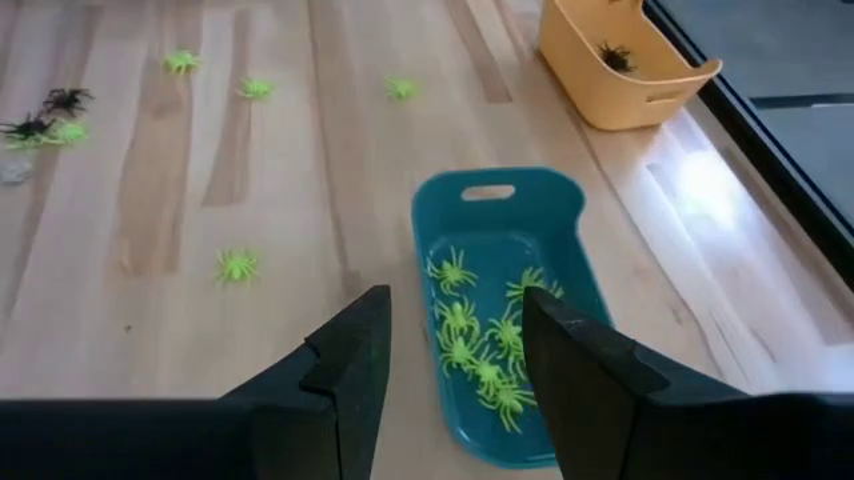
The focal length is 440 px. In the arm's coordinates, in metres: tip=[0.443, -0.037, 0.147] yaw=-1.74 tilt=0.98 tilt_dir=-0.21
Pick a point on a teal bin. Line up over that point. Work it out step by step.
Teal bin: pixel (511, 232)
Going straight down, the gripper lands at: (428, 433)
Error right in the image ≈ 0.055 m
Error up in the image ≈ 0.122 m
Image right, in the arm's axes = (cos(yaw), sin(yaw)) = (cos(-1.74), sin(-1.74)) = (-0.168, -0.986)
Image up, in the arm's axes = (-sin(yaw), cos(yaw)) = (0.986, -0.168)
Move = error right × image right + error up × image up = 0.055 × (-0.168, -0.986) + 0.122 × (0.986, -0.168) = (0.111, -0.075) m
Goal = tip + move = (0.443, -0.037) + (0.111, -0.075) = (0.554, -0.112) m
Distance to move = √(0.111² + (-0.075)²) = 0.134 m
Lined up already (within 0.02 m)? 0.134 ≥ 0.02, so no
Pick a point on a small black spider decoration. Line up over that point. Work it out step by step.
Small black spider decoration: pixel (615, 55)
Going straight down, the gripper lands at: (428, 433)
Error right in the image ≈ 0.181 m
Error up in the image ≈ 0.335 m
Image right, in the arm's axes = (cos(yaw), sin(yaw)) = (cos(-1.74), sin(-1.74)) = (-0.168, -0.986)
Image up, in the arm's axes = (-sin(yaw), cos(yaw)) = (0.986, -0.168)
Move = error right × image right + error up × image up = 0.181 × (-0.168, -0.986) + 0.335 × (0.986, -0.168) = (0.300, -0.235) m
Goal = tip + move = (0.443, -0.037) + (0.300, -0.235) = (0.743, -0.272) m
Distance to move = √(0.300² + (-0.235)²) = 0.381 m
Lined up already (within 0.02 m)? 0.381 ≥ 0.02, so no
